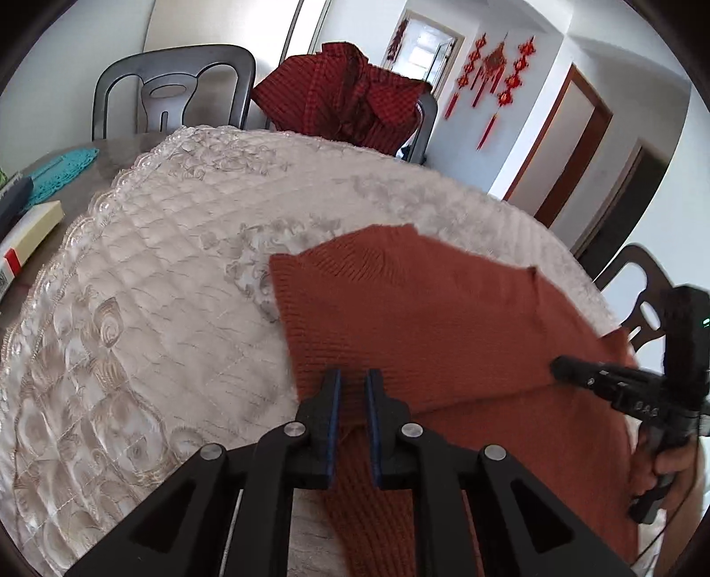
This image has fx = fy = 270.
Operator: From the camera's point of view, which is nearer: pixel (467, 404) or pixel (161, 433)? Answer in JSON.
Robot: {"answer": "pixel (161, 433)"}
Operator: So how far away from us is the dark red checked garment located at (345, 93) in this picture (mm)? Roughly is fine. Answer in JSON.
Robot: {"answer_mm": 509}
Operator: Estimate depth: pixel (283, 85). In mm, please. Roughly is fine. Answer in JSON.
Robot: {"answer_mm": 484}
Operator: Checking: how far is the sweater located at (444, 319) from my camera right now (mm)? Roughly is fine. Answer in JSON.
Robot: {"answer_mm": 173}
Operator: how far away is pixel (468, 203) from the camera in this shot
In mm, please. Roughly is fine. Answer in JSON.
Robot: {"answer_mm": 394}
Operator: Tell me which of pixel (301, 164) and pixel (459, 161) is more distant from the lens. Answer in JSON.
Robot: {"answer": "pixel (459, 161)"}
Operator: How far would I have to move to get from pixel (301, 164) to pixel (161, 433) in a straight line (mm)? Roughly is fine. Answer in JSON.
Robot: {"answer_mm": 317}
